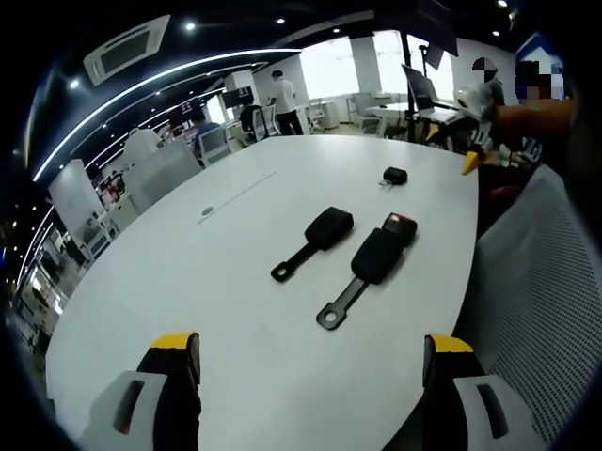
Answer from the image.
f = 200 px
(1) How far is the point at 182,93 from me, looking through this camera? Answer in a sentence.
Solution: The distance from the camera to the point at 182,93 is 349.4 cm.
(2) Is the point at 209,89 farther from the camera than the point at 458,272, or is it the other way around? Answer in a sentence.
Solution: Between the point at 209,89 and the point at 458,272, the object deeper in the scene is the point at 209,89.
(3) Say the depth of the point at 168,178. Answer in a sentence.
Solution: The distance from the camera to the point at 168,178 is 87.4 cm.
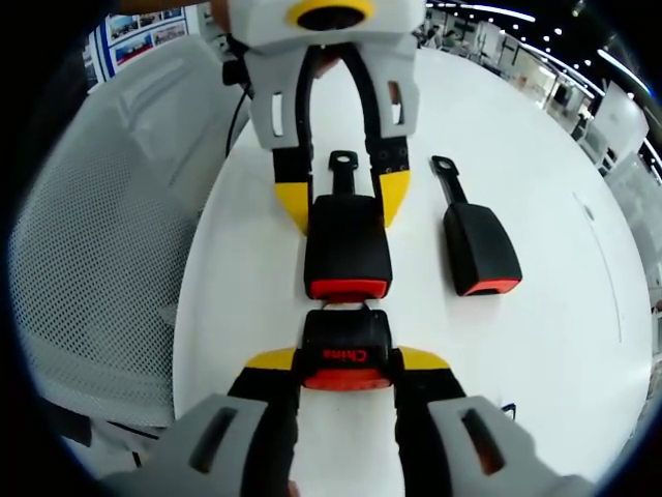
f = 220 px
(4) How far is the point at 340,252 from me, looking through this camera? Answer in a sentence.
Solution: The distance from the camera to the point at 340,252 is 12.6 cm.
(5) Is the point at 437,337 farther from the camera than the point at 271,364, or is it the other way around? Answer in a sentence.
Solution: Between the point at 437,337 and the point at 271,364, the object deeper in the scene is the point at 437,337.
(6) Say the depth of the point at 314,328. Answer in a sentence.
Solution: The distance from the camera to the point at 314,328 is 11.7 cm.
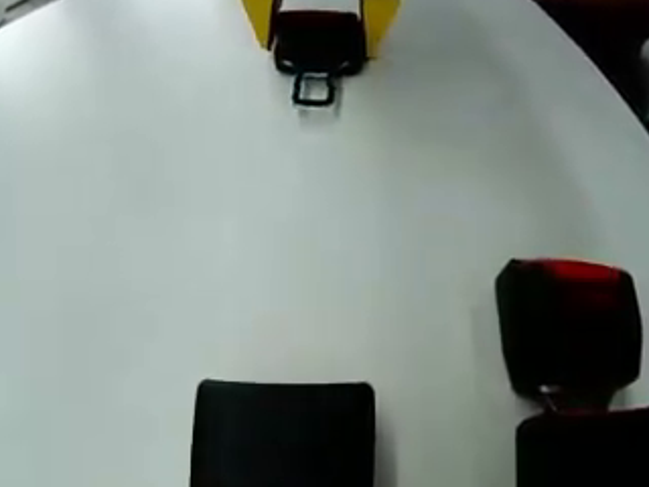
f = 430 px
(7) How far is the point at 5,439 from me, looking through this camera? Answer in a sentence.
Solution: The distance from the camera to the point at 5,439 is 12.9 cm.
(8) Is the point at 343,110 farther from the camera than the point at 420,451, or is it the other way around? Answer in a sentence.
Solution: Between the point at 343,110 and the point at 420,451, the object deeper in the scene is the point at 343,110.
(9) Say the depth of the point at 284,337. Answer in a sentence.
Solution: The distance from the camera to the point at 284,337 is 15.1 cm.
